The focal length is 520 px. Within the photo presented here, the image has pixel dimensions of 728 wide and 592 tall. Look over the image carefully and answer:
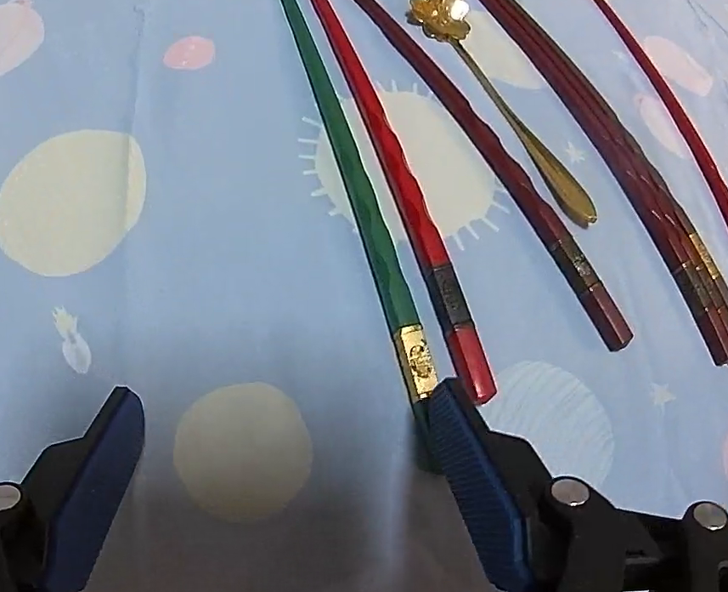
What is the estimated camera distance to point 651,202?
17.8 cm

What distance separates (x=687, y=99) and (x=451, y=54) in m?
0.138

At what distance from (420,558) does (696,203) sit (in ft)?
0.584

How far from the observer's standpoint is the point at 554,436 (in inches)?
5.42

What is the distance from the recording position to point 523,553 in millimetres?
72

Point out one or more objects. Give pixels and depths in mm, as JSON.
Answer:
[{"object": "gold flower spoon", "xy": [495, 99], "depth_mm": 188}, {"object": "dark red chopstick", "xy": [493, 152], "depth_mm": 172}, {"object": "green chopstick", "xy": [339, 139], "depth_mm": 164}, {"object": "bright red chopstick", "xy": [385, 150], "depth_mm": 164}]

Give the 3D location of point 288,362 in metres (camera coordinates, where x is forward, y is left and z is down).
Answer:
(0.133, 0.019, 0.017)

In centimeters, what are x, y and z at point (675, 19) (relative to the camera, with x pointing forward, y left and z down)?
(25.9, -21.0, -16.8)

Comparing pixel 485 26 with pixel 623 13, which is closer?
pixel 485 26

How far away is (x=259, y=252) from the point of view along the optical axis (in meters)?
0.144

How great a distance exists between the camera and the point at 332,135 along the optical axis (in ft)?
0.539

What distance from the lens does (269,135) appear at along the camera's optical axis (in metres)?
0.161

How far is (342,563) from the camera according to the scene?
11.5 centimetres

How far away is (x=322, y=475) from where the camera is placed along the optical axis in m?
0.123

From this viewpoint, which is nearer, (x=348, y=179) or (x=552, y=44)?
(x=348, y=179)

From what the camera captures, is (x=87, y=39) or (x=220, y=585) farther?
(x=87, y=39)

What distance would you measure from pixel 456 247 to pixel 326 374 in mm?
56

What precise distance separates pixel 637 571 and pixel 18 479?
0.136 metres
